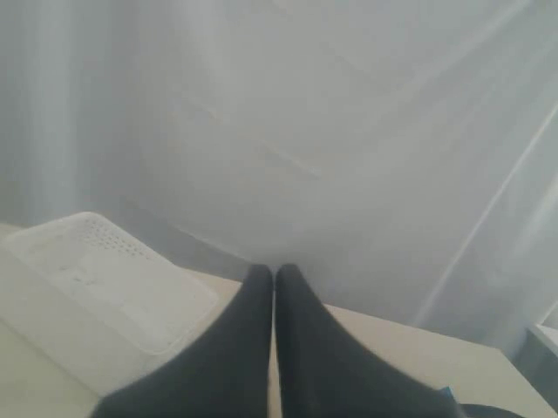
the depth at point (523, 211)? Point (523, 211) sits about 1189 mm away.
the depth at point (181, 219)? Point (181, 219) sits about 1038 mm away.
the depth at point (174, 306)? Point (174, 306) sits about 613 mm away.
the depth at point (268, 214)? Point (268, 214) sits about 1082 mm away.
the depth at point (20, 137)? Point (20, 137) sits about 806 mm away.
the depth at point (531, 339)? Point (531, 339) sits about 1447 mm away.
